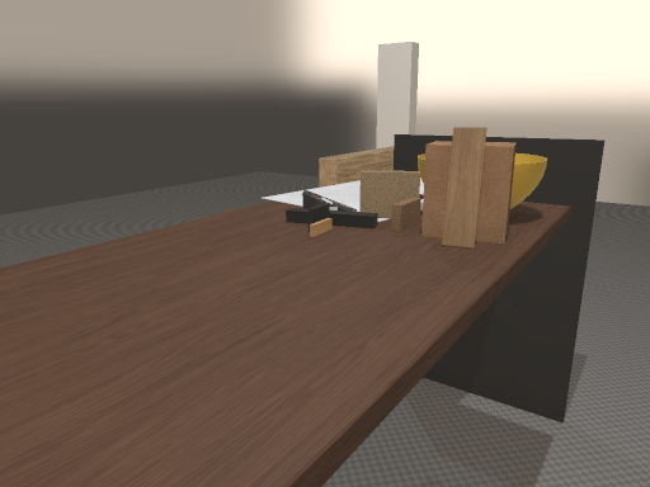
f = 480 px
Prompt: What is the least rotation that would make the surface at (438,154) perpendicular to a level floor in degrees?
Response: Approximately 0 deg

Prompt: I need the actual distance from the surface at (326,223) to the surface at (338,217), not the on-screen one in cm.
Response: Approximately 4.3 cm

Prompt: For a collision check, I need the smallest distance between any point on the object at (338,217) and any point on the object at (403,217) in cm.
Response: Approximately 3.2 cm

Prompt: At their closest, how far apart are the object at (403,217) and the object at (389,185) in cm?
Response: Approximately 1.4 cm

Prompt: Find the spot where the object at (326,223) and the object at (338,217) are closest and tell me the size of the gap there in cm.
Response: Approximately 2.3 cm

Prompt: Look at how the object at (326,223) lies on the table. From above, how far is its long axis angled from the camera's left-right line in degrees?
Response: Approximately 58 deg

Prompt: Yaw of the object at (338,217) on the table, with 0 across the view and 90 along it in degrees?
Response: Approximately 20 deg

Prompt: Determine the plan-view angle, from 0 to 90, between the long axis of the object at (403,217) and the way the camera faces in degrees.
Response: Approximately 36 deg

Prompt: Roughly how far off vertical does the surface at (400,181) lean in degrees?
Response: Approximately 0 deg

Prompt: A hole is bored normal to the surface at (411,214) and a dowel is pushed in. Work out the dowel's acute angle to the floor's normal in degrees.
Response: Approximately 90 deg

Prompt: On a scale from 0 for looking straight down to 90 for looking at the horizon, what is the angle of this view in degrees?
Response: Approximately 74 deg

